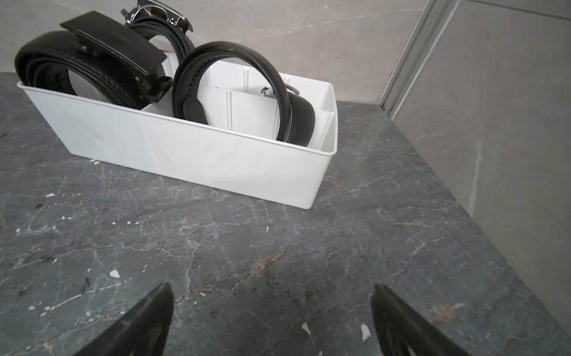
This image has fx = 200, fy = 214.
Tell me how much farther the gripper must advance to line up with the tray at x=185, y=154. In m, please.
0.133 m
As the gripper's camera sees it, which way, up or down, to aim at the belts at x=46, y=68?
Up
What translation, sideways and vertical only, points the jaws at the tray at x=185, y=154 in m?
Left 0.097 m, up 0.016 m
